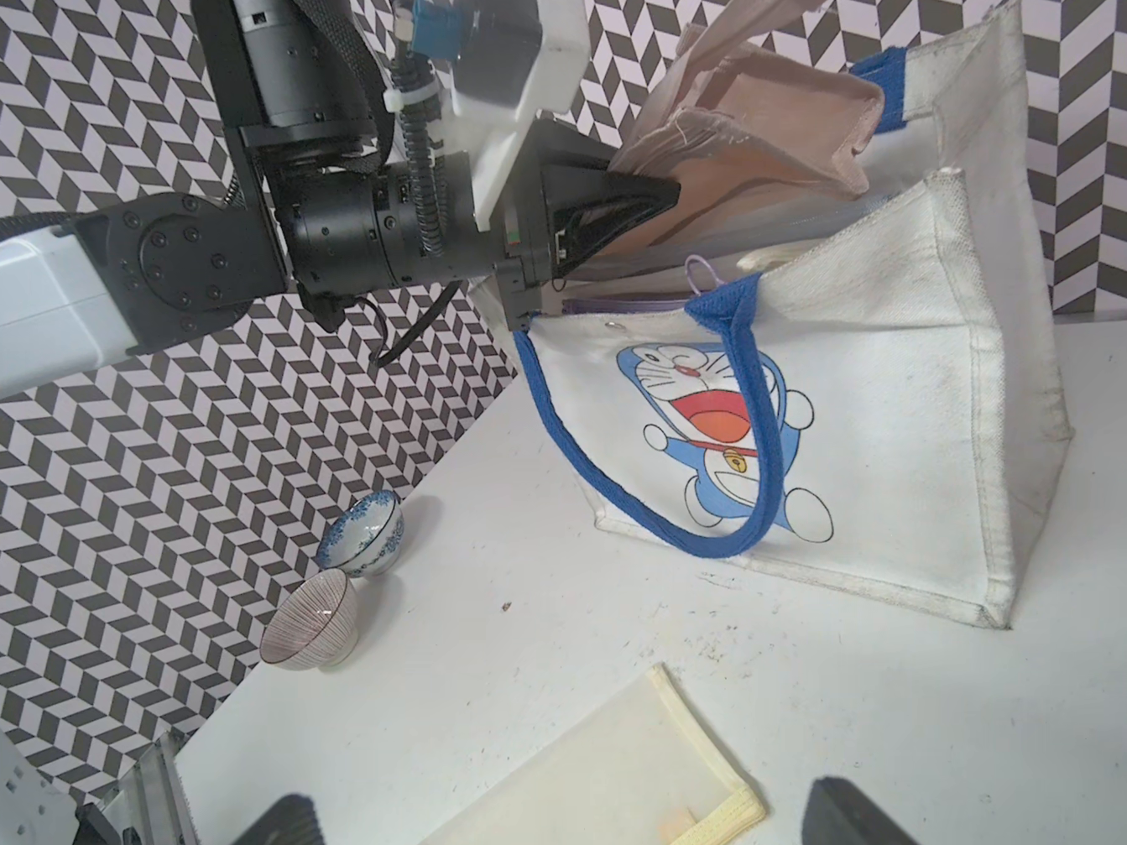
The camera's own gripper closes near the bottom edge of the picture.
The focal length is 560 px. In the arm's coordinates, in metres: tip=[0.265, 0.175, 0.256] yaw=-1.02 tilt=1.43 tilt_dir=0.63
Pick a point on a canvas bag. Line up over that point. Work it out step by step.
Canvas bag: at (900, 391)
Spot straight below the gripper: below the picture
Offset right in the picture ≈ 0.139 m
Offset up in the picture ≈ 0.192 m
Picture right, in the arm's axes = (cos(yaw), sin(yaw)) = (cos(-1.02), sin(-1.02)) = (0.523, -0.852)
Picture up, in the arm's axes = (-sin(yaw), cos(yaw)) = (0.852, 0.523)
Move = offset right × picture right + offset up × picture up = 0.139 × (0.523, -0.852) + 0.192 × (0.852, 0.523) = (0.236, -0.018) m
New position = tip + move = (0.265, 0.175) + (0.236, -0.018) = (0.501, 0.157) m
Distance to move = √(0.236² + (-0.018)²) = 0.237 m
Already lined up (within 0.02 m)? 0.237 ≥ 0.02, so no
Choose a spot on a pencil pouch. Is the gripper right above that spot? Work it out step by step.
Pencil pouch: at (751, 138)
Spot straight below the gripper: below the picture
Offset right in the picture ≈ 0.118 m
Offset up in the picture ≈ 0.257 m
Picture right, in the arm's axes = (cos(yaw), sin(yaw)) = (cos(-1.02), sin(-1.02)) = (0.523, -0.852)
Picture up, in the arm's axes = (-sin(yaw), cos(yaw)) = (0.852, 0.523)
Move = offset right × picture right + offset up × picture up = 0.118 × (0.523, -0.852) + 0.257 × (0.852, 0.523) = (0.281, 0.034) m
New position = tip + move = (0.265, 0.175) + (0.281, 0.034) = (0.546, 0.209) m
Distance to move = √(0.281² + 0.034²) = 0.283 m
Lined up (within 0.02 m)? 0.283 ≥ 0.02, so no
